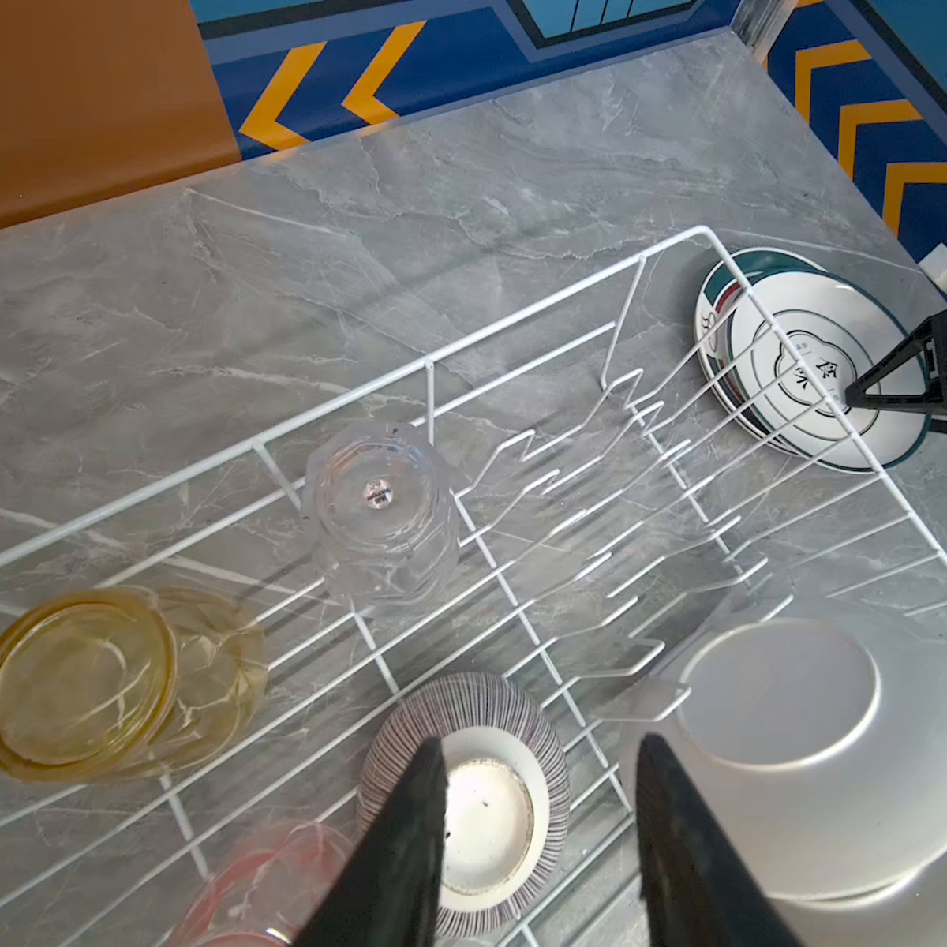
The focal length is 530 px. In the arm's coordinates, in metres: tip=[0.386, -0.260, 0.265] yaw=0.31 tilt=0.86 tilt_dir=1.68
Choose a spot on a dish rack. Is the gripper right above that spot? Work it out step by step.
Dish rack: at (612, 504)
Spot straight below the gripper: (454, 716)
Error right in the image ≈ 0.112 m
Error up in the image ≈ 0.127 m
Image right, in the arm's axes = (cos(yaw), sin(yaw)) = (cos(0.31), sin(0.31)) = (0.952, 0.305)
Image up, in the arm's axes = (-sin(yaw), cos(yaw)) = (-0.305, 0.952)
Move = error right × image right + error up × image up = 0.112 × (0.952, 0.305) + 0.127 × (-0.305, 0.952) = (0.068, 0.155) m
New position = tip + move = (0.386, -0.260) + (0.068, 0.155) = (0.454, -0.105) m
Distance to move = √(0.068² + 0.155²) = 0.169 m
Lined up (within 0.02 m)? 0.169 ≥ 0.02, so no
